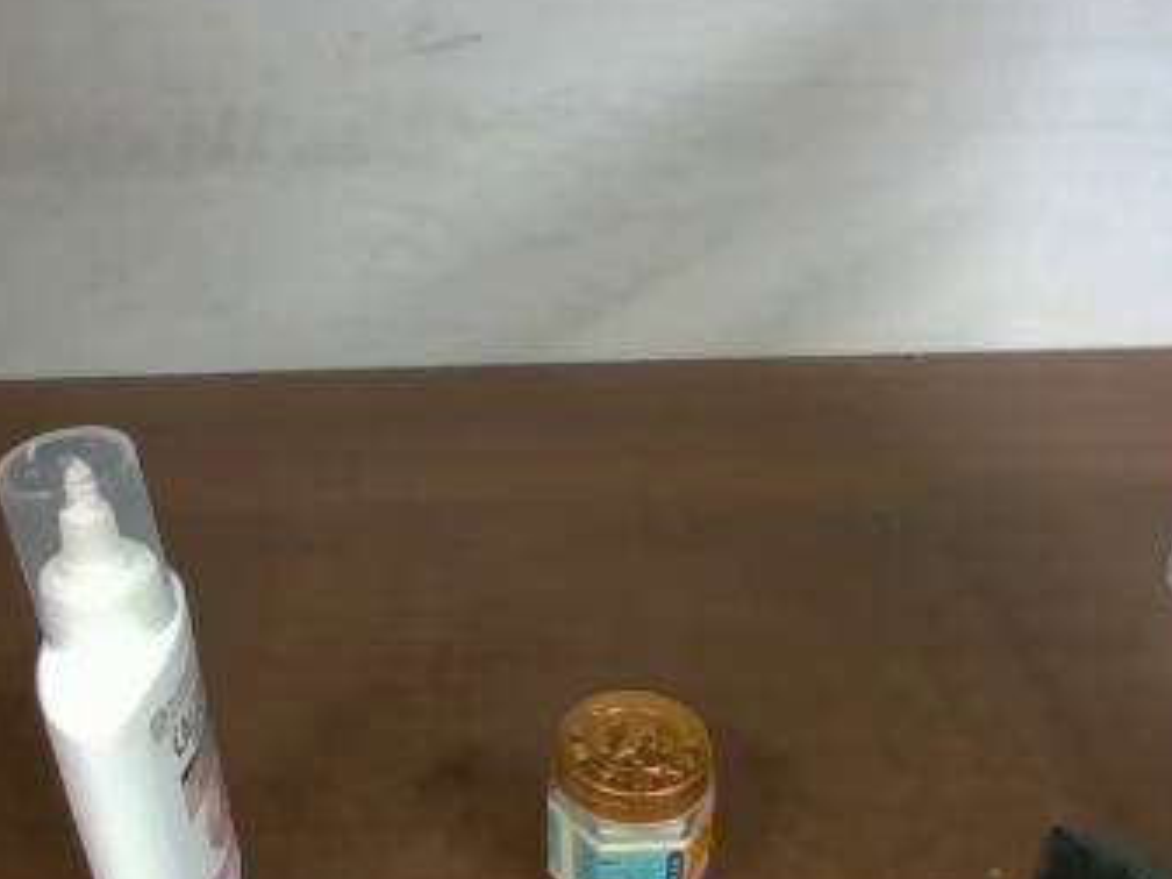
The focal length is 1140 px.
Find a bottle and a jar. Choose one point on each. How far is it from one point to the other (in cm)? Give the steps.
Bottle: at (120, 681), depth ~ 24.0 cm
Jar: at (633, 769), depth ~ 28.3 cm
Gap in the image plane ~ 11.8 cm
Depth gap = 28.3 - 24.0 = 4.3 cm
Straight-line distance = sqrt(gap in the image plane**2 + depth gap**2) = sqrt(11.8**2 + 4.3**2) = 12.6 cm
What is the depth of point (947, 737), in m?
0.359
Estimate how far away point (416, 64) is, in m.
0.547
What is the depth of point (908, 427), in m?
0.545
